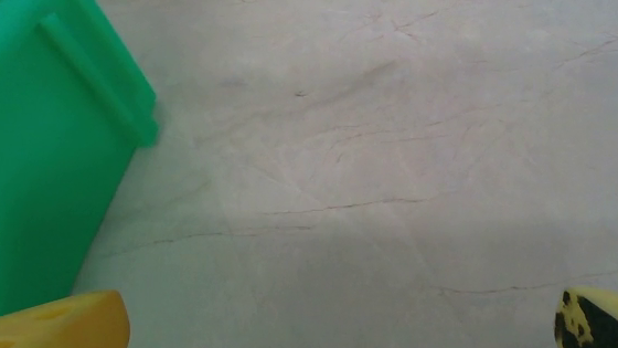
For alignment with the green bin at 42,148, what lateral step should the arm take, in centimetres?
left 8.9 cm
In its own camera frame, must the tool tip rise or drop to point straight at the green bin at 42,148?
up
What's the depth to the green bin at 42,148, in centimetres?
12.9 cm
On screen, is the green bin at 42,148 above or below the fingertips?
above
